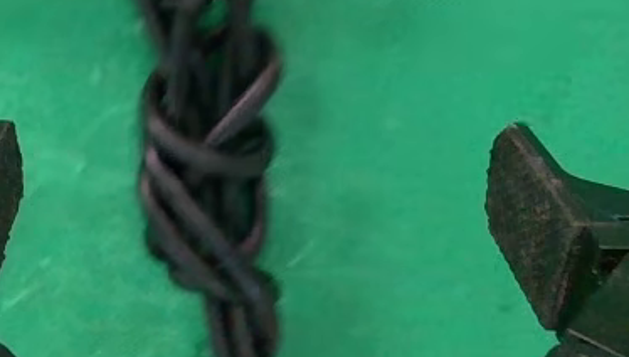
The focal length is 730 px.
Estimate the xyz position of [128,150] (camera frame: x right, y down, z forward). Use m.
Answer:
(-0.051, -0.008, 0.196)

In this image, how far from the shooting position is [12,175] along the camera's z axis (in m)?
0.14

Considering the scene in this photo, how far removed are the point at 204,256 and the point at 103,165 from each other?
0.04 m

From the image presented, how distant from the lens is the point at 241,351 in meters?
0.20

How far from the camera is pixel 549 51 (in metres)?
0.21

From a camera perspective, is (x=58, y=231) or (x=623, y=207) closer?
(x=623, y=207)

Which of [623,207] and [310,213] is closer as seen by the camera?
[623,207]

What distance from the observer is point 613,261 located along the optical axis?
12.3 centimetres

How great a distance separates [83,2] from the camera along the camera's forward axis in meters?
0.18

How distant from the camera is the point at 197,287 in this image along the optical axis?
191 millimetres

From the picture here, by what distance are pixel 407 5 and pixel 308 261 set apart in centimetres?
7.7

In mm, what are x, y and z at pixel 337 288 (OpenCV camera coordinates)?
(6, 32, 221)

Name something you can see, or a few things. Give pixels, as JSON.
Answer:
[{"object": "power cord", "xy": [211, 152]}]

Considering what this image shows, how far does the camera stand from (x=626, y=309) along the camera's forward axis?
10.3cm

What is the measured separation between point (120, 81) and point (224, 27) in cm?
3.4

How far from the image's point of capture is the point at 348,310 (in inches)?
8.81

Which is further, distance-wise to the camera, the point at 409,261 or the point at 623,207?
the point at 409,261

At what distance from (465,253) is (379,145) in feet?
0.14
